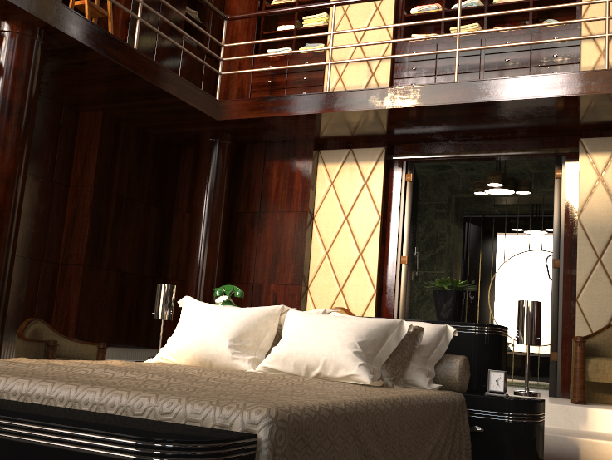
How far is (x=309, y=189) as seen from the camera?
611cm

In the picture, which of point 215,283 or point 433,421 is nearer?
point 433,421

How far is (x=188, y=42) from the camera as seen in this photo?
6523 mm

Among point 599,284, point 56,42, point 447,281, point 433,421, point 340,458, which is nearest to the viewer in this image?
point 340,458

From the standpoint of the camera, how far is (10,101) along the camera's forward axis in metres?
4.16

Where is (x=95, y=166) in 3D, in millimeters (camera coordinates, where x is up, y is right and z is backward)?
(491, -1633, -5757)

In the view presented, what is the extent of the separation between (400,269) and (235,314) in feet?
10.3

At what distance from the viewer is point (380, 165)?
5.97m

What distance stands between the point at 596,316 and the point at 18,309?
4.11 m

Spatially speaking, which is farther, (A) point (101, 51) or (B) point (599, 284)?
(B) point (599, 284)

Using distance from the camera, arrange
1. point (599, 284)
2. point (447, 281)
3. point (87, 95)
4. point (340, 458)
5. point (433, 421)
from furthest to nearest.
point (87, 95)
point (599, 284)
point (447, 281)
point (433, 421)
point (340, 458)

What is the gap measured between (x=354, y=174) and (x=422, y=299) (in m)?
1.83

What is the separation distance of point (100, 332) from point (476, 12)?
400 centimetres

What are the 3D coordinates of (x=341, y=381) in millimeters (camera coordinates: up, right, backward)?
(-546, 129, -2661)

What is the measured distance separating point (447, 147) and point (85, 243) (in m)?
2.93

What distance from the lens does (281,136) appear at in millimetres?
6123

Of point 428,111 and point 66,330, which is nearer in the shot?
point 428,111

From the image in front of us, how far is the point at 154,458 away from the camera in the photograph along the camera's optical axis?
4.23 ft

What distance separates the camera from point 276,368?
274 centimetres

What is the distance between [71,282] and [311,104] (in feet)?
7.45

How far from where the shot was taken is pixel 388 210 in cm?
602

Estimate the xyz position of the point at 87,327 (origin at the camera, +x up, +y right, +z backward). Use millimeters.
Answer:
(-745, -1674, -5685)

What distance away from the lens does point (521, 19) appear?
6.06 metres
